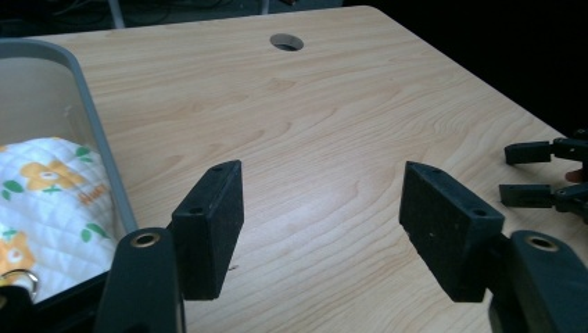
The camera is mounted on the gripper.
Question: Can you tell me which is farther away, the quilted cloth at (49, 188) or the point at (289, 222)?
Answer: point at (289, 222)

